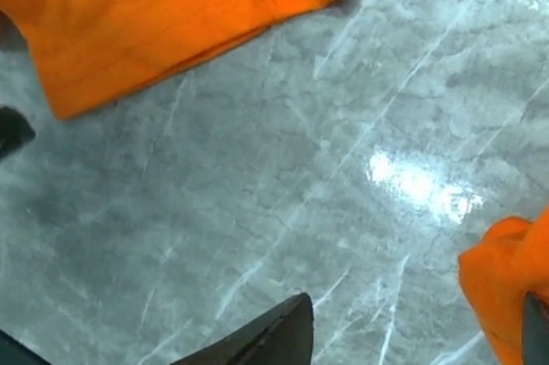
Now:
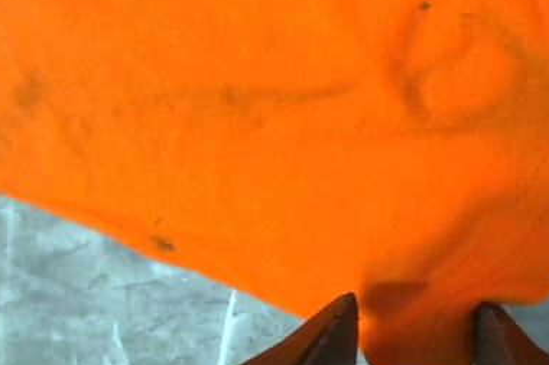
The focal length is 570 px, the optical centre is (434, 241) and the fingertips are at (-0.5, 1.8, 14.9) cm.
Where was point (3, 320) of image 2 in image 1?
[301, 212]
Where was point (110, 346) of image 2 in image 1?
[390, 271]
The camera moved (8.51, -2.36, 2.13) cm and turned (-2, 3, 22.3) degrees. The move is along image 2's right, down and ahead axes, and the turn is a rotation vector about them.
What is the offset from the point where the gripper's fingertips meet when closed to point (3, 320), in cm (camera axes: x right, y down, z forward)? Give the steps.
Match in image 1: (301, 212)
Lens distortion: small
Corrected for the turn = (301, 212) rotated by (2, -3, -22.3) degrees = (265, 251)
Parallax in x = 265 - 3 = 262 px
Pixels from centre = 265 - 434 = -169 px
Depth = (focal length * move right - pixels from centre * move ahead) / parallax = (570 * 8.51 - (-169) * 2.13) / 262 = (4850.7 - (-359.97)) / 262 = 5210.67 / 262 = 19.9 cm
Right of the camera: about -15.3 cm
Down from the camera: about 2.8 cm
Offset = (right, down, depth) - fingertips = (-15.3, 2.8, 19.9) - (-0.5, 1.8, 14.9) = (-14.8, 1.0, 5.0) cm
Between the fingers? no
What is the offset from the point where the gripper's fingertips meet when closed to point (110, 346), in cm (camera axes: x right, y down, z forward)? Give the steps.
Match in image 1: (390, 271)
Lens distortion: small
Corrected for the turn = (390, 271) rotated by (2, -3, -22.3) degrees = (372, 272)
Parallax in x = 372 - 110 = 262 px
Pixels from centre = 372 - 434 = -62 px
Depth = (focal length * move right - pixels from centre * move ahead) / parallax = (570 * 8.51 - (-62) * 2.13) / 262 = (4850.7 - (-132.06)) / 262 = 4982.76 / 262 = 19.0 cm
Right of the camera = (x - centre x) * depth / focal length = (110 - 434) * 19.0 / 570 = -10.8 cm
Down from the camera = (y - centre y) * depth / focal length = (346 - 241) * 19.0 / 570 = 3.5 cm
Offset = (right, down, depth) - fingertips = (-10.8, 3.5, 19.0) - (-0.5, 1.8, 14.9) = (-10.3, 1.7, 4.1) cm
Between the fingers? no
